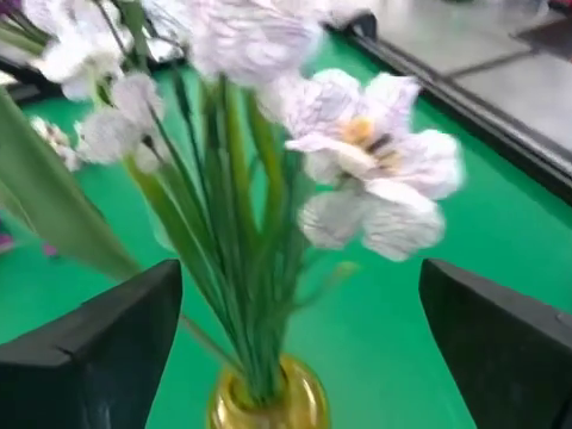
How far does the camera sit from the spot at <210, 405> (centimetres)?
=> 28 cm.
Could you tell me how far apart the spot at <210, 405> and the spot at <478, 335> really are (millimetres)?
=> approx 247 mm
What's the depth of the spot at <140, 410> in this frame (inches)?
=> About 3 in.
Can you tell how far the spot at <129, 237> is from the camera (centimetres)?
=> Close to 41 cm.
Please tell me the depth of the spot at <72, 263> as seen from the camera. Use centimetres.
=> Close to 38 cm.
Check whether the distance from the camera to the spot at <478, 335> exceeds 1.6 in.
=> yes
